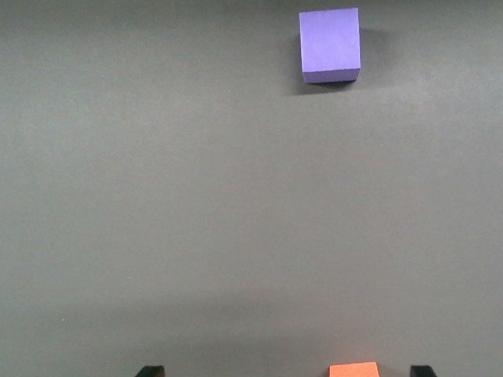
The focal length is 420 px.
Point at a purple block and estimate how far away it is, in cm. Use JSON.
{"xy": [329, 32], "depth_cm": 42.9}
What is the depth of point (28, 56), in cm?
50.1
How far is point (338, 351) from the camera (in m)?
0.539
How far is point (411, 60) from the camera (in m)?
0.480
